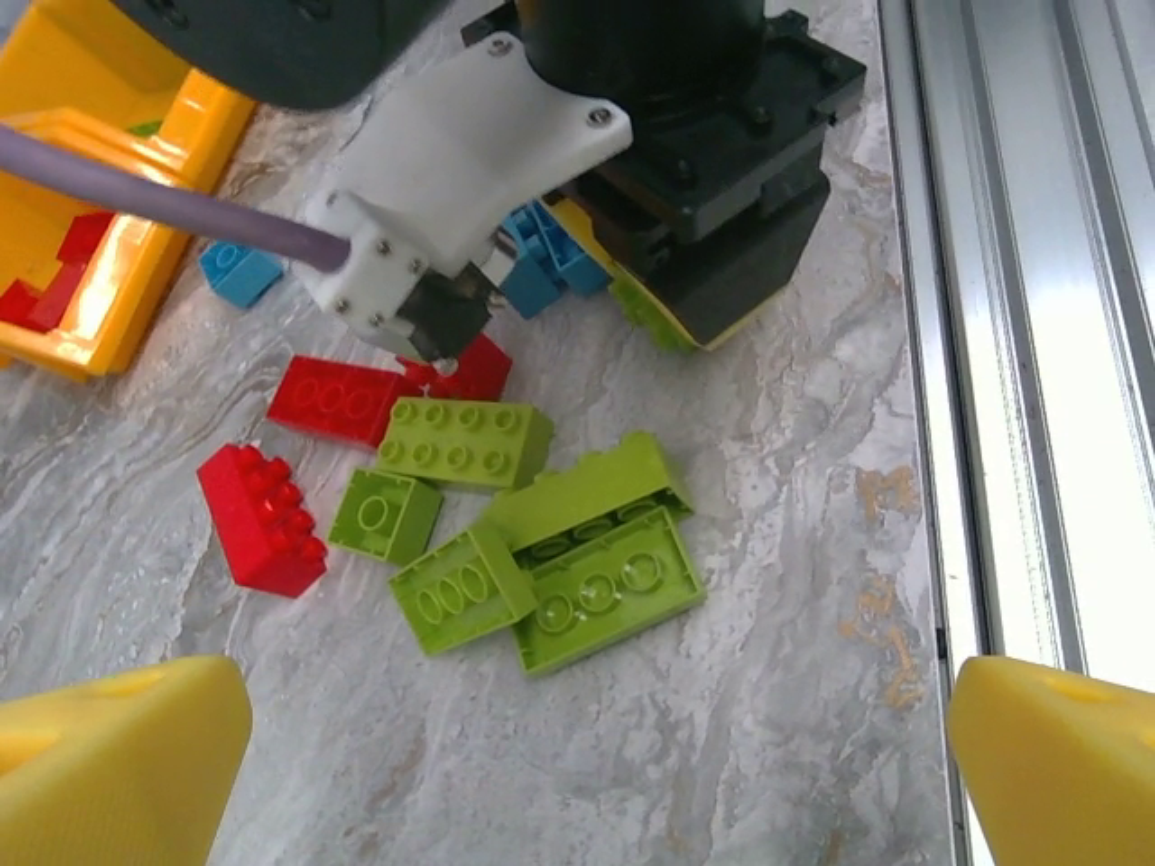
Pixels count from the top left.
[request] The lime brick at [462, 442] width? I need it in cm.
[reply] 3.2
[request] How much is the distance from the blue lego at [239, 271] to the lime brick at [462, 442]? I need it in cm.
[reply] 18.4
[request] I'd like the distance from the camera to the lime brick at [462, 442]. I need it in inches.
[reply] 10.4
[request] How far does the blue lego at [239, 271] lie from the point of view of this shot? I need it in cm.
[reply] 35.9
